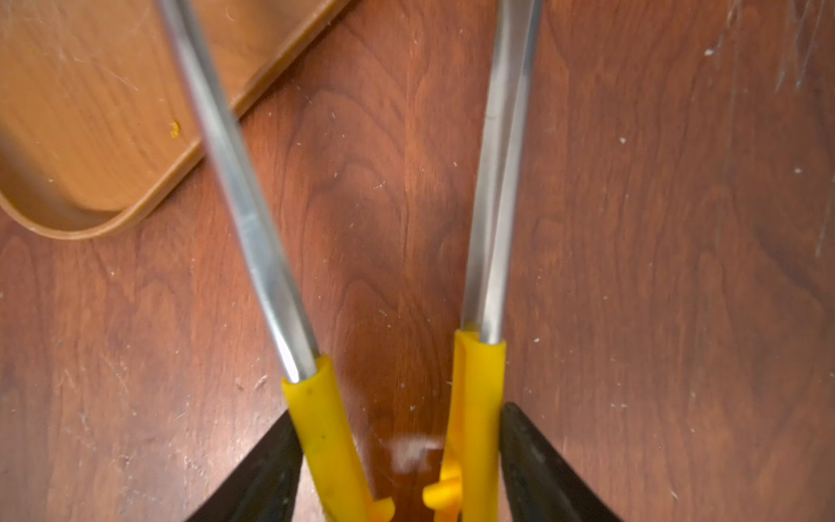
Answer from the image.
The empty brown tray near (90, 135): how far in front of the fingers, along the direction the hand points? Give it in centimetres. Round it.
6 cm
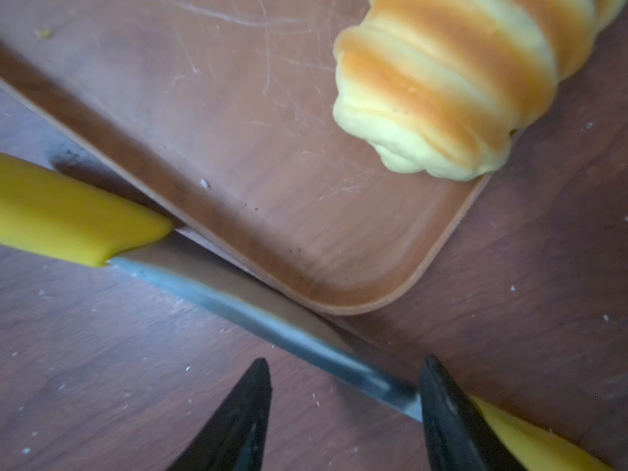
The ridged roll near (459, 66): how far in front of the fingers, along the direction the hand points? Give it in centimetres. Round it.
2 cm
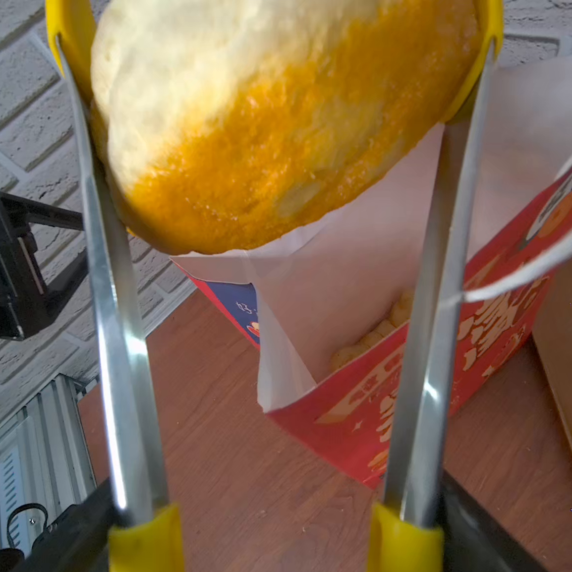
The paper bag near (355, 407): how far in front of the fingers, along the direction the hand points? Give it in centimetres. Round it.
5 cm
